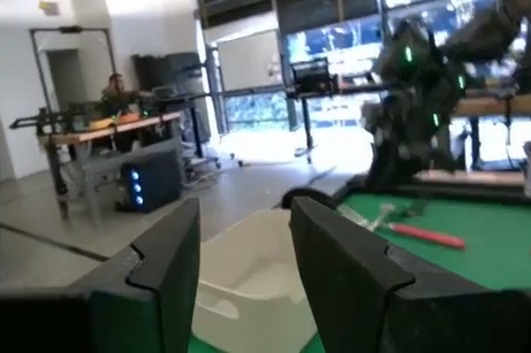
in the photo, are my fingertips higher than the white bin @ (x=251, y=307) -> yes
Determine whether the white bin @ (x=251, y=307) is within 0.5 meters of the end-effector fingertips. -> yes
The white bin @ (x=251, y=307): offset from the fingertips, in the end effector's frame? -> right 0.026 meters, down 0.193 meters, forward 0.171 meters
